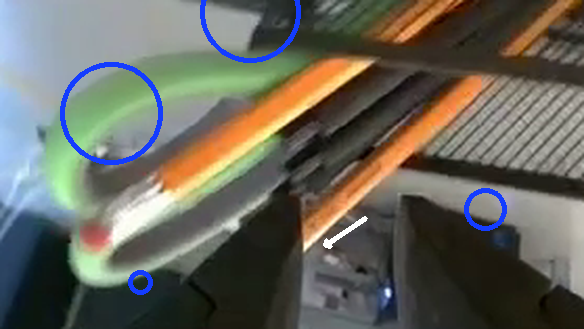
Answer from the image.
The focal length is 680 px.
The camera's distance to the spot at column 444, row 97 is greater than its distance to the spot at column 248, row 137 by 0.1ft.
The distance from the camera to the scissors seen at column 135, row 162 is 0.5ft.
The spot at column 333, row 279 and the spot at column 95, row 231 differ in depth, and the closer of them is the spot at column 95, row 231.
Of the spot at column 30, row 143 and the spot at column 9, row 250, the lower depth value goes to the spot at column 30, row 143.
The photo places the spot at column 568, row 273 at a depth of 9.8ft.
